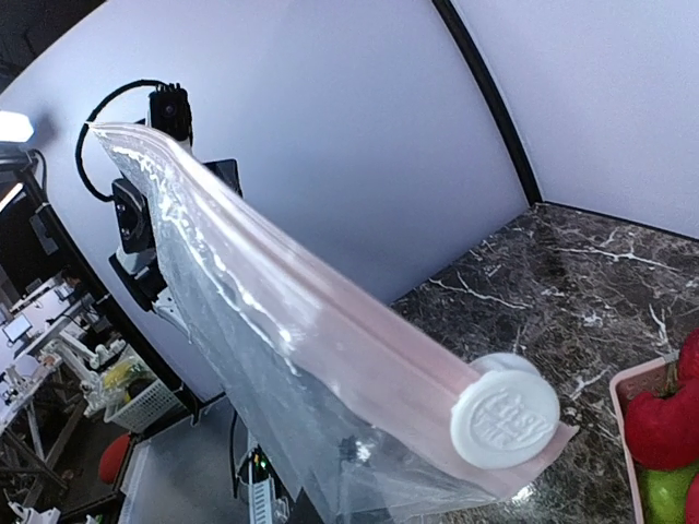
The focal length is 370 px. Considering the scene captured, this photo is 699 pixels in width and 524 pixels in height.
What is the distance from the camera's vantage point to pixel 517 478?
48mm

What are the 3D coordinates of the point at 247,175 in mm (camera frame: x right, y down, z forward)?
(-187, -179, 735)

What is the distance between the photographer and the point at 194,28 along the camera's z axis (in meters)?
0.636

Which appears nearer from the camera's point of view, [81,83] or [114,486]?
[81,83]

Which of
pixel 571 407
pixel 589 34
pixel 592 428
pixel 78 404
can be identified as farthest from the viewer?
pixel 78 404

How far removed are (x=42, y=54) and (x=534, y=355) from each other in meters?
1.126

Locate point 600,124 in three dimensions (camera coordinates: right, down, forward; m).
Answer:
(0.482, -0.255, 0.543)

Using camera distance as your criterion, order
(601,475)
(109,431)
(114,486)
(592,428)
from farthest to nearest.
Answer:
(109,431) > (114,486) > (592,428) > (601,475)

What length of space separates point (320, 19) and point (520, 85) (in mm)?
457

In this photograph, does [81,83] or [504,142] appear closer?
[81,83]

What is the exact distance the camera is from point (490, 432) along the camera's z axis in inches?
1.88

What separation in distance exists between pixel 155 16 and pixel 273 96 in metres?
0.328

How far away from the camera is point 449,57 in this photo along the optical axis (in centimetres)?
76.0

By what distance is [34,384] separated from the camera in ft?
8.758

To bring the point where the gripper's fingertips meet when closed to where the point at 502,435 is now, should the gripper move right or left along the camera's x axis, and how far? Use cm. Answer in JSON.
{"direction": "right", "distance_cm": 2.3}

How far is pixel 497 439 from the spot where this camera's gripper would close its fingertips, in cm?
5.8

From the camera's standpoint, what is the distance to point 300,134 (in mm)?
738

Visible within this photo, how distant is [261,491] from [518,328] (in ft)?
1.583

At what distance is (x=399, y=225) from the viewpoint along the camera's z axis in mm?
831

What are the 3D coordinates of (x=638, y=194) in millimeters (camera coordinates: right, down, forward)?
(558, -127, 536)

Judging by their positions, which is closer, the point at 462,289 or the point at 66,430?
the point at 462,289

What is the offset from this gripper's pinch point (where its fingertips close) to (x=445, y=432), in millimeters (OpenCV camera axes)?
(15, -26, -43)

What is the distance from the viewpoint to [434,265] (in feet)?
2.857

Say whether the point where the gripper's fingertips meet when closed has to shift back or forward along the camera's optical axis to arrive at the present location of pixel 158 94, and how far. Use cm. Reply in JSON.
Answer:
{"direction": "forward", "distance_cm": 18.6}

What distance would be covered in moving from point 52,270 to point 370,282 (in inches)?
32.81

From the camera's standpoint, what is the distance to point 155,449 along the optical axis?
2.543 feet

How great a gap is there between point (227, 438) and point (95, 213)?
555 millimetres
